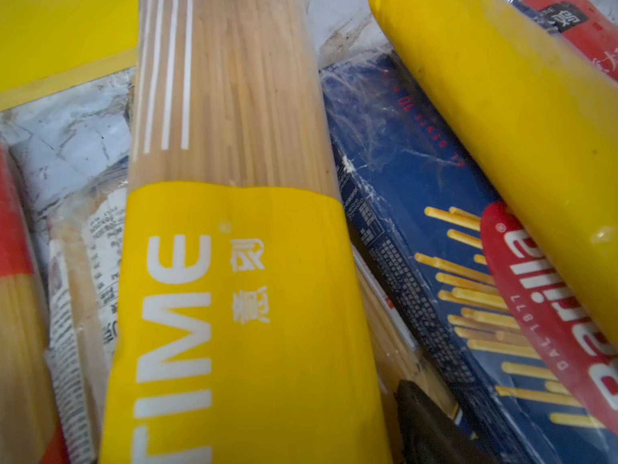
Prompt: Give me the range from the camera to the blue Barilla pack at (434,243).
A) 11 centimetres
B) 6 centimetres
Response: A

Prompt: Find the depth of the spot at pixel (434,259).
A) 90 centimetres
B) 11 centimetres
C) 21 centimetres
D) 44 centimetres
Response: B

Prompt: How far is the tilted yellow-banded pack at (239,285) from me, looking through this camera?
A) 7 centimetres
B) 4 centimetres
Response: A

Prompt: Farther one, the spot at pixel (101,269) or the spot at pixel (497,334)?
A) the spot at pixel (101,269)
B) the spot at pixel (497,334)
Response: A

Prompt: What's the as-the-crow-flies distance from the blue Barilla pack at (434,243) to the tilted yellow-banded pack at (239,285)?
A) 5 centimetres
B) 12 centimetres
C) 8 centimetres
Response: C

